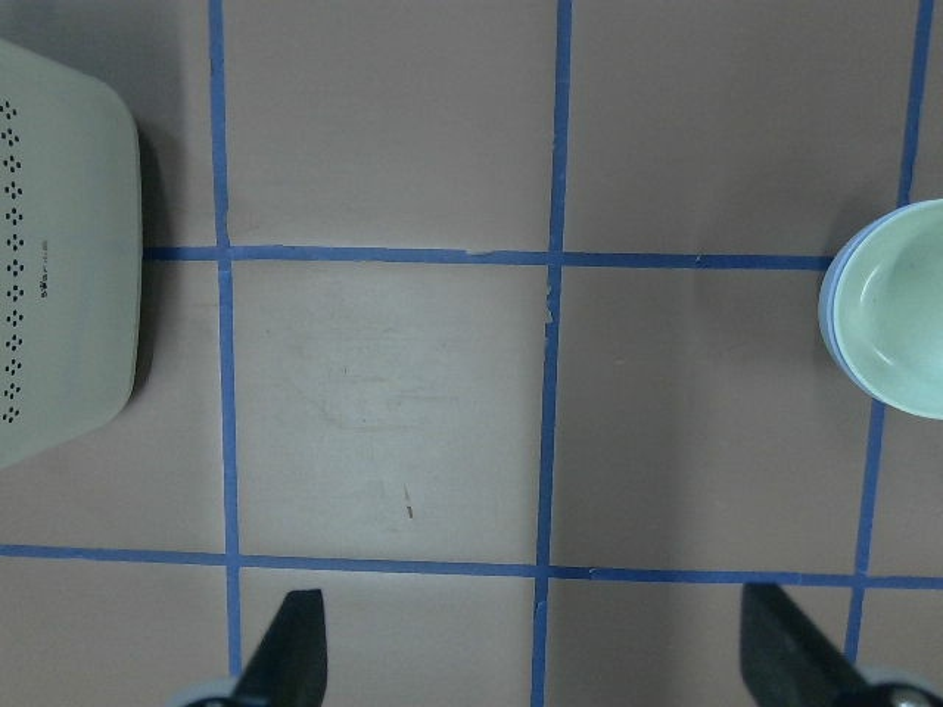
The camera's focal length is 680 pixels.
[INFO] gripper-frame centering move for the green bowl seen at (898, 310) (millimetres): right 286 / up 56
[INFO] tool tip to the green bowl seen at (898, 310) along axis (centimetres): 32.6
